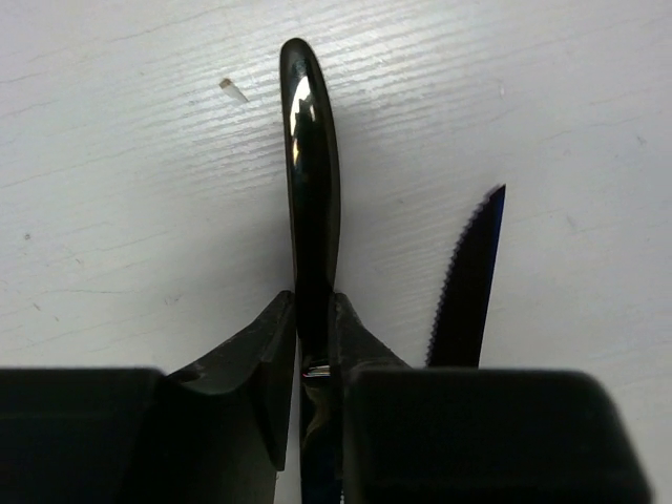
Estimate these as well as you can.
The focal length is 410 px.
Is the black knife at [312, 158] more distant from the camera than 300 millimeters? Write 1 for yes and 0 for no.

0

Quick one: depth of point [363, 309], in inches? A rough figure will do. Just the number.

6

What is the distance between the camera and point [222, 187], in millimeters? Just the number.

136

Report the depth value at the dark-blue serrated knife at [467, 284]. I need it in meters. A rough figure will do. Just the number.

0.15

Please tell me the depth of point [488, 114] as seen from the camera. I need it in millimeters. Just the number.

131

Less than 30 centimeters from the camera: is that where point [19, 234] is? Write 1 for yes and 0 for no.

1

